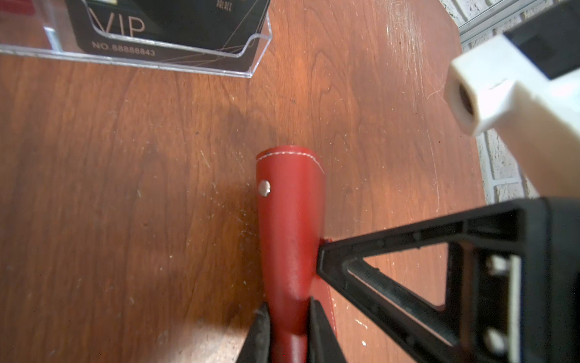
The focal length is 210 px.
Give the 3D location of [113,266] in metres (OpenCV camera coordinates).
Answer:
(-0.080, 0.036, 0.095)

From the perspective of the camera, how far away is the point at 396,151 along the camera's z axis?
0.872ft

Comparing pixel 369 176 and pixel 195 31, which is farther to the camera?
pixel 369 176

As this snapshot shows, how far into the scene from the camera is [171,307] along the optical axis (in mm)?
105

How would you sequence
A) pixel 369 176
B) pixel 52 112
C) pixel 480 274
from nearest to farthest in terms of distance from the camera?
pixel 480 274 → pixel 52 112 → pixel 369 176

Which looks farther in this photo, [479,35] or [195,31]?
[479,35]

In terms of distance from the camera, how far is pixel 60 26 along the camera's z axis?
3.42 inches

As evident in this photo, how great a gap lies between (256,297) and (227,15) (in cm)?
15.1

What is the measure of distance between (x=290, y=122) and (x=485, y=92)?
0.115m

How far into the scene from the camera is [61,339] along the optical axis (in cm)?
8.2

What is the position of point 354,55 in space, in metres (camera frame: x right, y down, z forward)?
(0.072, -0.131, 0.242)

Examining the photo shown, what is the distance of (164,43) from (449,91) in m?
0.151

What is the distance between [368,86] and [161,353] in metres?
0.279

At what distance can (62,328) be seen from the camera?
0.272 feet

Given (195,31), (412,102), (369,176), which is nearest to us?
(195,31)

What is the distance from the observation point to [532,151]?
0.094 metres

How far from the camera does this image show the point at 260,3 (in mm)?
119

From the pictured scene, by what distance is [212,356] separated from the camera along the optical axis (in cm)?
11.2

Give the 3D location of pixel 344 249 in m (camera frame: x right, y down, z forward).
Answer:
(0.027, 0.031, 0.105)

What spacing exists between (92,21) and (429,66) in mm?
448

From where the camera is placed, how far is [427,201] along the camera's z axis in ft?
0.976

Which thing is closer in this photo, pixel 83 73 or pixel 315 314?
pixel 315 314

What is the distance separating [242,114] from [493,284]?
14.6 cm
